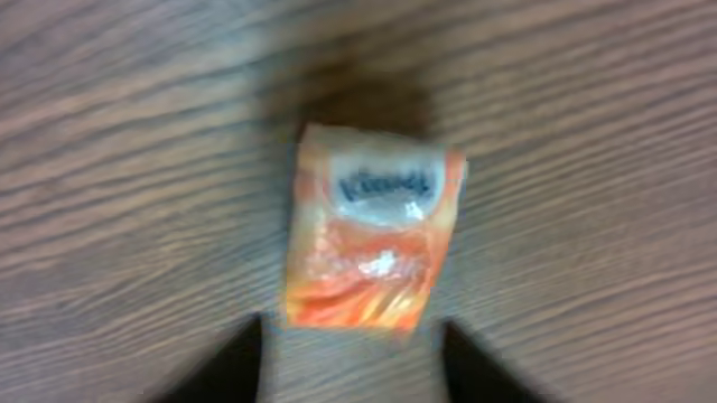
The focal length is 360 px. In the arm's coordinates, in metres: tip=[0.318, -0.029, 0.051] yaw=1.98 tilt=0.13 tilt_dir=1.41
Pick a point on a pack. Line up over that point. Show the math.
Pack: at (372, 228)
Spot straight below the gripper: (349, 289)
Offset right in the picture ≈ 0.007 m
Offset up in the picture ≈ 0.020 m
Picture right, in the arm's axes = (cos(yaw), sin(yaw)) = (cos(1.98), sin(1.98)) = (-0.398, 0.917)
Picture up, in the arm's axes = (-sin(yaw), cos(yaw)) = (-0.917, -0.398)
Move = offset right · picture right + offset up · picture up = 0.007 · (-0.398, 0.917) + 0.020 · (-0.917, -0.398) = (-0.021, -0.002) m
New position = tip + move = (0.318, -0.029) + (-0.021, -0.002) = (0.297, -0.031) m
Length of the move = √((-0.021)² + (-0.002)²) = 0.021 m
Already lined up (within 0.02 m)? 0.021 ≥ 0.02, so no
